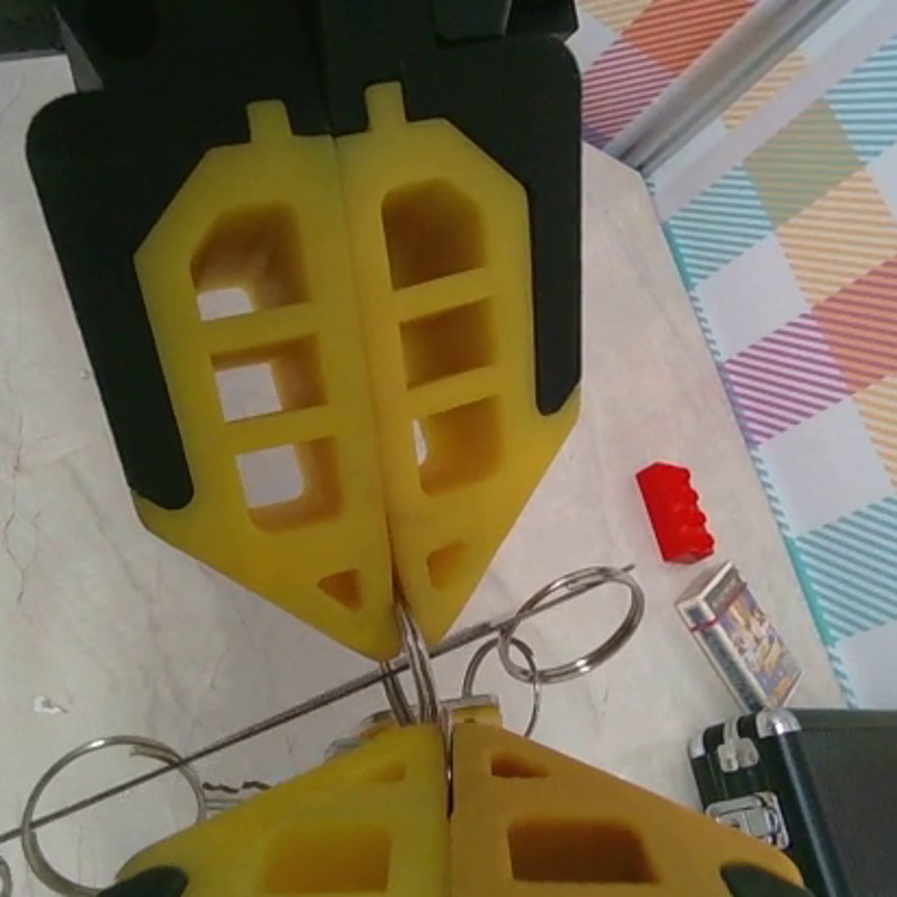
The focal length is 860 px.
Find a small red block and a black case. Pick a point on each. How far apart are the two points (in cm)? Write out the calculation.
Small red block: pixel (667, 484), depth ≈ 56.0 cm
Black case: pixel (865, 795), depth ≈ 44.3 cm
Offset across the image ≈ 17.4 cm
Depth offset = 56.0 - 44.3 = 11.7 cm
Distance = sqrt(offset across the image^2 + depth offset^2) = sqrt(17.4^2 + 11.7^2) = 21.0 cm
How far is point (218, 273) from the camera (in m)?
0.092
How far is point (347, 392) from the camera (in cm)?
8.9
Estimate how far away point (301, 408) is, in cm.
9.0
